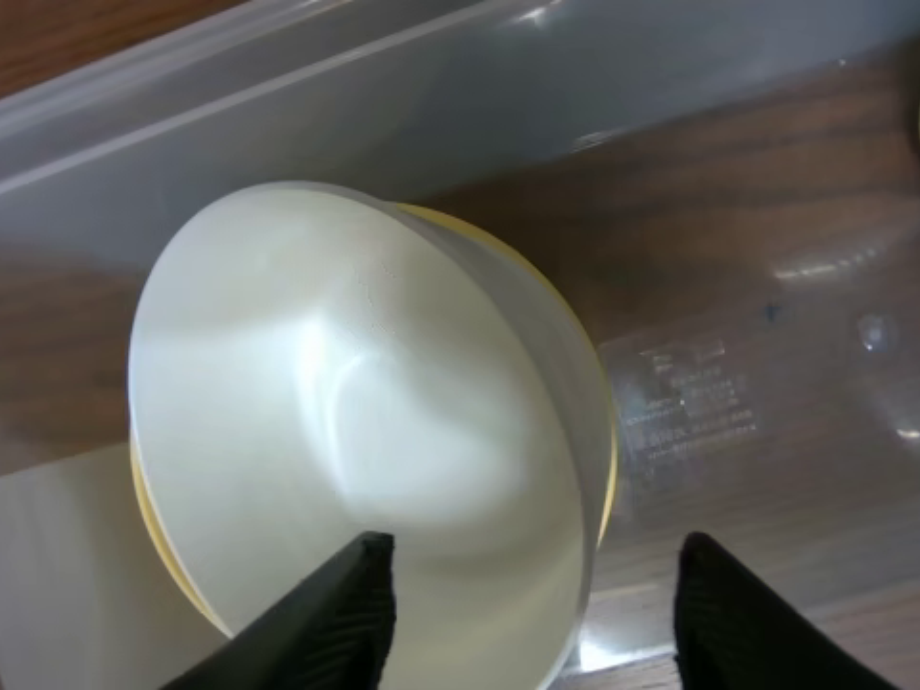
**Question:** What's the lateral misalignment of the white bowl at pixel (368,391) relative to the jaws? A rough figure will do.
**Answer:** Around 4 cm left.

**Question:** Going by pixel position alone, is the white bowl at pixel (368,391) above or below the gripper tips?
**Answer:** The white bowl at pixel (368,391) appears above the gripper tips in the picture.

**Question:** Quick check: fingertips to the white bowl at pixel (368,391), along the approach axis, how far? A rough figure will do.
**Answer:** 8 cm forward.

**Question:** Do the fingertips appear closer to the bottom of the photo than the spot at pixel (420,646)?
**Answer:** No.

